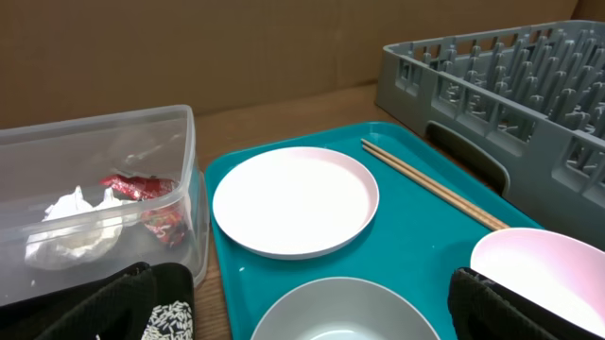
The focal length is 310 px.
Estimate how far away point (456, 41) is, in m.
0.591
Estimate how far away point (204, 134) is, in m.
0.526
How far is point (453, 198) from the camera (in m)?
0.351
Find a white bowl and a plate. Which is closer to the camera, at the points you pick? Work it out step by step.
White bowl: at (338, 308), depth ≈ 23.0 cm
Plate: at (295, 206), depth ≈ 35.6 cm
Comparison: 23.0 < 35.6
Answer: white bowl
